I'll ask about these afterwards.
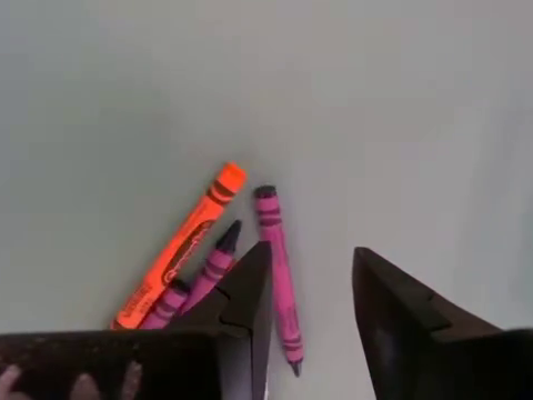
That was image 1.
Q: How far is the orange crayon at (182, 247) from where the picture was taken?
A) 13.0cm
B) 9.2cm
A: A
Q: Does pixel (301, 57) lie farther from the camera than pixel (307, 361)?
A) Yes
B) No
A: B
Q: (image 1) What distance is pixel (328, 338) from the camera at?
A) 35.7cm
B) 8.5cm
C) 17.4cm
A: C
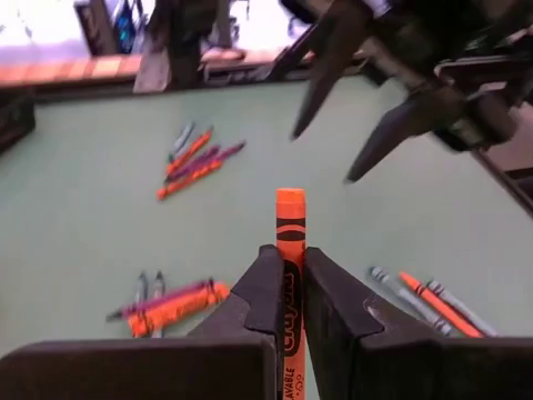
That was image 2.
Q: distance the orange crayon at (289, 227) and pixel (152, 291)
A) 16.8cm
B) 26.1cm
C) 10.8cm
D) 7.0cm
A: B
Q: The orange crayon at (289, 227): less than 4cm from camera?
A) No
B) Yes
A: A
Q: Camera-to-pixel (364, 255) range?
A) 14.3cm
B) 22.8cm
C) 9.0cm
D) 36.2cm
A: D
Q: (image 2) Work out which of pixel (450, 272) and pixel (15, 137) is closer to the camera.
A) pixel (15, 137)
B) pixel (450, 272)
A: B
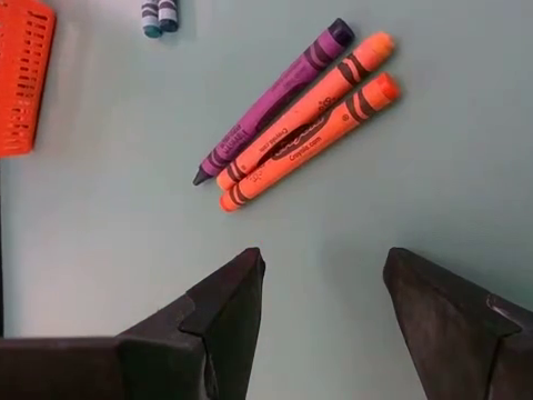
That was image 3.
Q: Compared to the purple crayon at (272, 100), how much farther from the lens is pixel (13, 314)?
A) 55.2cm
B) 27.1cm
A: B
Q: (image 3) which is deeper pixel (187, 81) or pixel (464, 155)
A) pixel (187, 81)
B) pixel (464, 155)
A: A
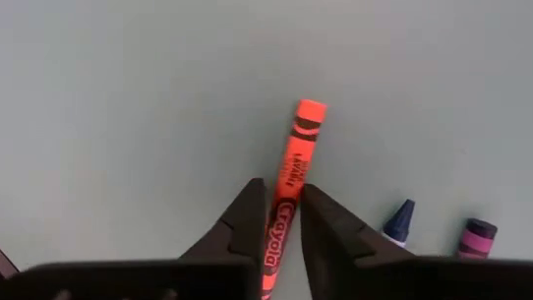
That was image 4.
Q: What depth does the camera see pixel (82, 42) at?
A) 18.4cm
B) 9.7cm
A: B
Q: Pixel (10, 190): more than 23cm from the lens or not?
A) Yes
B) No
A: B
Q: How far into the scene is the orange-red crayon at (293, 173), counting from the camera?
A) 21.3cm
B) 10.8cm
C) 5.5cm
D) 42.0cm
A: B
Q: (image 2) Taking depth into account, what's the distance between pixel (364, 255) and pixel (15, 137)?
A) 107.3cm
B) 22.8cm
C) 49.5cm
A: C
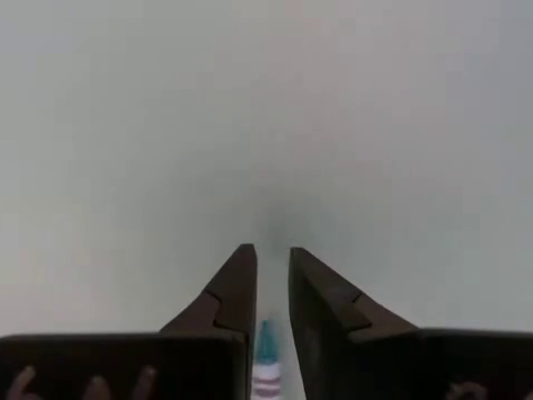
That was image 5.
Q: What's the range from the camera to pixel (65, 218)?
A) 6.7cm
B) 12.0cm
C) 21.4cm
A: B
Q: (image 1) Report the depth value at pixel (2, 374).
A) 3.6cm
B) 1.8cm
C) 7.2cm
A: A
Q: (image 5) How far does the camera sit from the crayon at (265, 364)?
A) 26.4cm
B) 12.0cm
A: B
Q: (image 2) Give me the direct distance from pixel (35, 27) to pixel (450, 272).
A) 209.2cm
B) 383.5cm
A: B
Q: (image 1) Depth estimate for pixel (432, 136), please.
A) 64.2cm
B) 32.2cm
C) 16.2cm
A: C
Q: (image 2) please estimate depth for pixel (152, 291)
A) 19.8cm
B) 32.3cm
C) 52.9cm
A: B
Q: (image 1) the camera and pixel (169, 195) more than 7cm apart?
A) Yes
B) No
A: A
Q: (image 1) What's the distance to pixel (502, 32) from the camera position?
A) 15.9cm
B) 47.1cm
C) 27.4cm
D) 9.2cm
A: A
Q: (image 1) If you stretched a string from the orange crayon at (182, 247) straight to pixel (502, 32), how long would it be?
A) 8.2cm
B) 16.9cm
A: B
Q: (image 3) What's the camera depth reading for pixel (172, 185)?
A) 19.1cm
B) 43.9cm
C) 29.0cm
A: A
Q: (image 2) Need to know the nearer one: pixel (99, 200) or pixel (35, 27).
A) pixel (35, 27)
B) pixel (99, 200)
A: B
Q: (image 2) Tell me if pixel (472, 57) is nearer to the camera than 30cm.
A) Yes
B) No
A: B
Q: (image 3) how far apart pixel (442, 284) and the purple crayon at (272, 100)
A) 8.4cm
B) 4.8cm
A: A
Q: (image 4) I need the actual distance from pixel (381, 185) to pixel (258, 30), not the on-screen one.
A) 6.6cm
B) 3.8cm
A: A
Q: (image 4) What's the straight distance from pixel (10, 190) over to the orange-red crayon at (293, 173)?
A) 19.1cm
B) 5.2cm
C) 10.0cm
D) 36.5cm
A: C
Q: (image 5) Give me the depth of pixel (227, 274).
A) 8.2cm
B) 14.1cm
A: A
